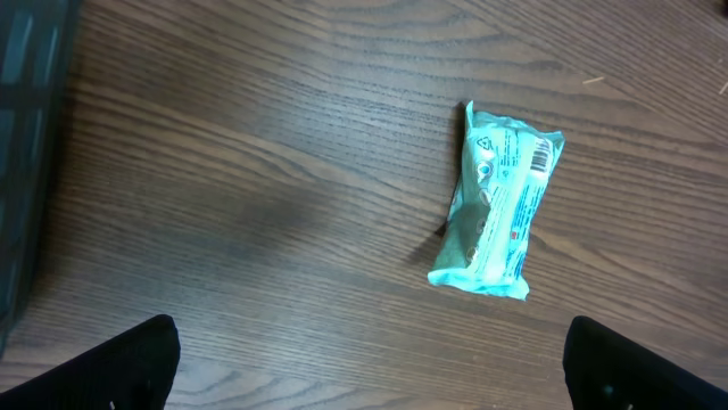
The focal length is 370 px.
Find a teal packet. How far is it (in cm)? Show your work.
Pixel: (512, 153)
Edge pixels: (476, 293), (516, 120)
Size in the image = √((516 − 476)² + (293 − 120)²) = 178 px
Actual size ≈ 12.3 cm
Distance from the camera = focal length × actual size ÷ size in the image = 370 × 12.3 ÷ 178 = 25.6 cm
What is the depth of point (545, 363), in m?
0.33
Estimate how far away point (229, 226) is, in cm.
23.7
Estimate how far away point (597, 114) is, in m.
0.28
